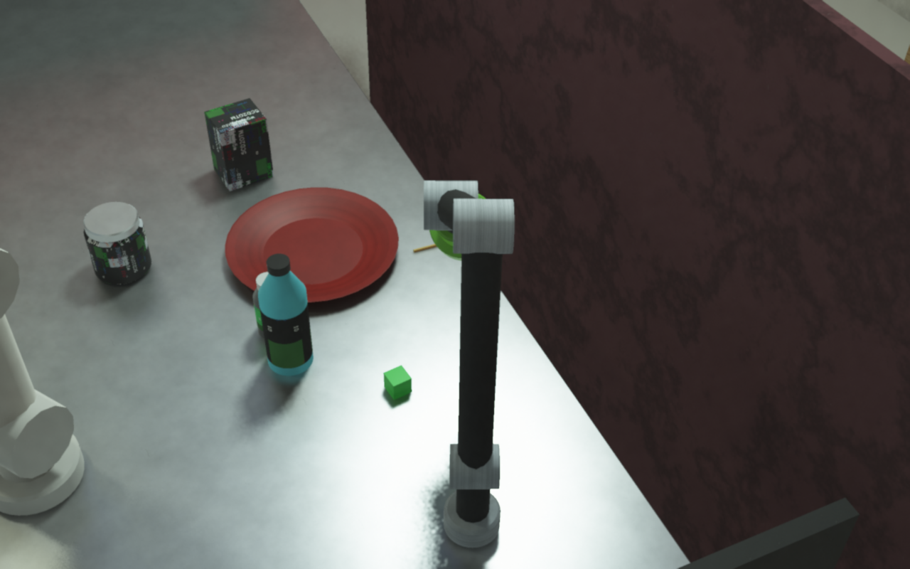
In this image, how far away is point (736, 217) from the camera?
1461mm

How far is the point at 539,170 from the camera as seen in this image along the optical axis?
2003 mm

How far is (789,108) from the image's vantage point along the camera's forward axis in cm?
129.6

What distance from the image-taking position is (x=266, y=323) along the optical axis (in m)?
1.459

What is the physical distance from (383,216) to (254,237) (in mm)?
203

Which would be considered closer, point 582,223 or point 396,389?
point 396,389

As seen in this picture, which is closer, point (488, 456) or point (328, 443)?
point (488, 456)

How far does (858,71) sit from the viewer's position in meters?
1.173

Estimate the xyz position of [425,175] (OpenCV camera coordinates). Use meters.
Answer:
(-0.070, -0.259, 2.613)

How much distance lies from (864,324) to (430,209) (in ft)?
1.750

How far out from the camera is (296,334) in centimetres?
146.9

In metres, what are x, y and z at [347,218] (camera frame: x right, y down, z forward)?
(-0.172, -0.105, 1.752)

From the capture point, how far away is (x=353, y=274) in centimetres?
165.9

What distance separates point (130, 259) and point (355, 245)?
0.336 m

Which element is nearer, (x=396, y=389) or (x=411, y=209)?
(x=396, y=389)

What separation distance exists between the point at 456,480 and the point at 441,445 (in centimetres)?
19.4

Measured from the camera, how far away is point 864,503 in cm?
138.0
